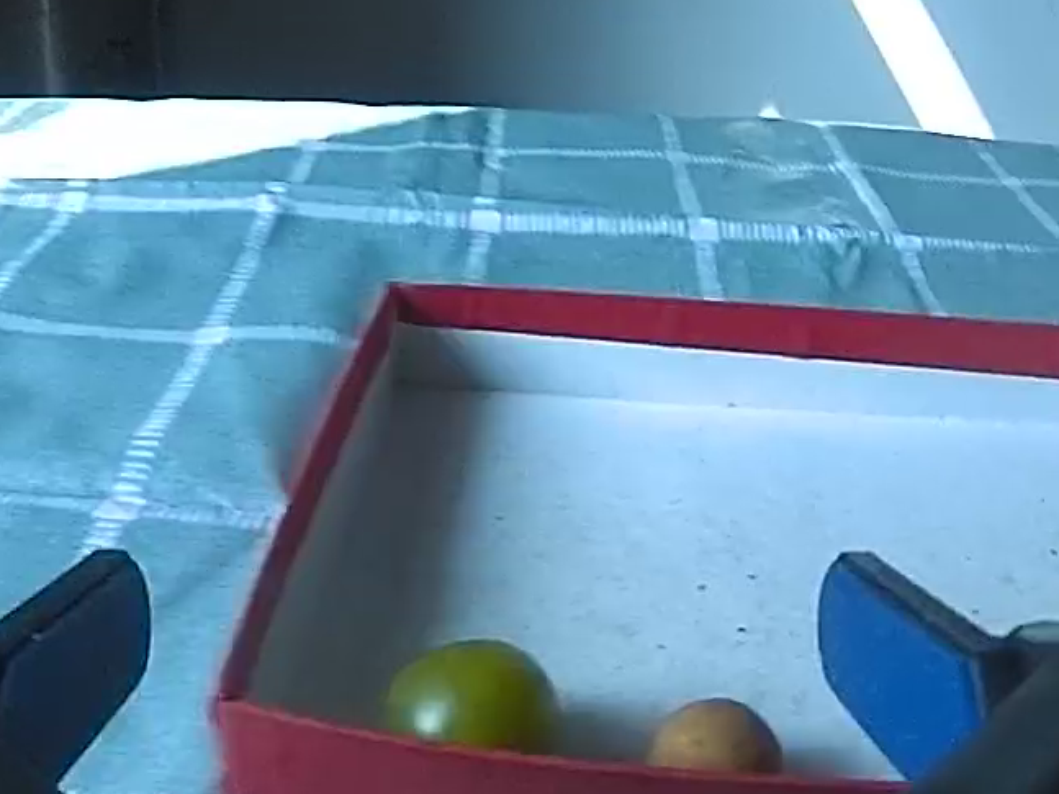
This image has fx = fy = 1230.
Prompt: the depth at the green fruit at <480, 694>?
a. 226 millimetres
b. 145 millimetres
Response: a. 226 millimetres

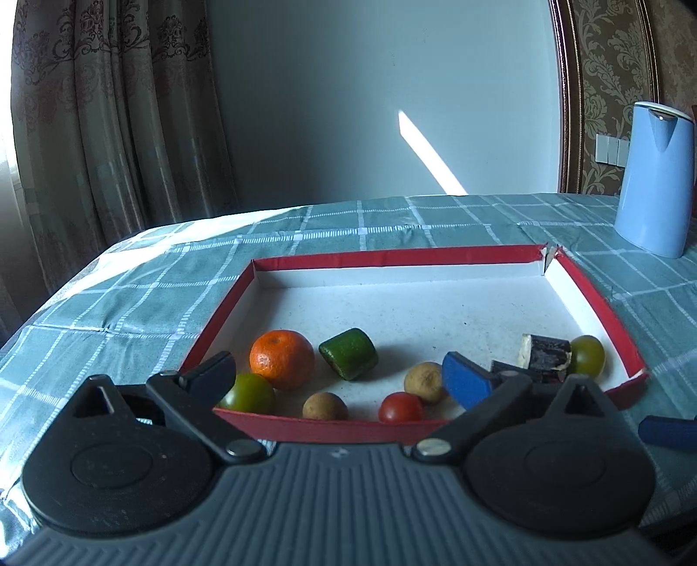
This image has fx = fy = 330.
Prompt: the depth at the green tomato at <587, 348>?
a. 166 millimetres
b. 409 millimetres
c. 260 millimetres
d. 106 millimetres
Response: a. 166 millimetres

